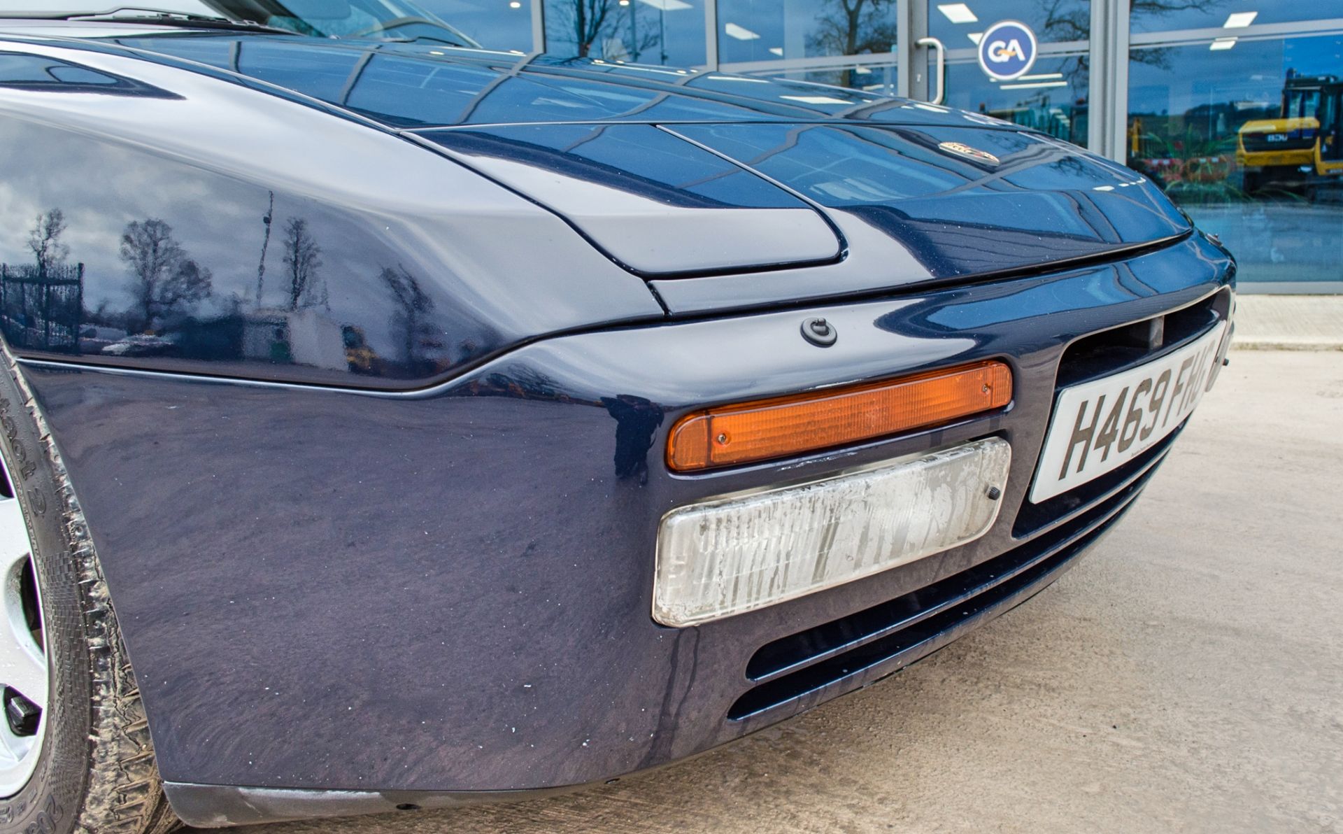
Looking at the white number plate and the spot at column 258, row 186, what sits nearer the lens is the spot at column 258, row 186.
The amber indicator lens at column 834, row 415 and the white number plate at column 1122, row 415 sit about 0.5 metres from each other.
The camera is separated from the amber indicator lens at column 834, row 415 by 1.2 metres.
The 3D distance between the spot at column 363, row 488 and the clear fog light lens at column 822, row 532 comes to 0.4 metres.
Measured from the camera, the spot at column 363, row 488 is 1.2 metres away.
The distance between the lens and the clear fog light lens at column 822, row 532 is 1.2 metres.
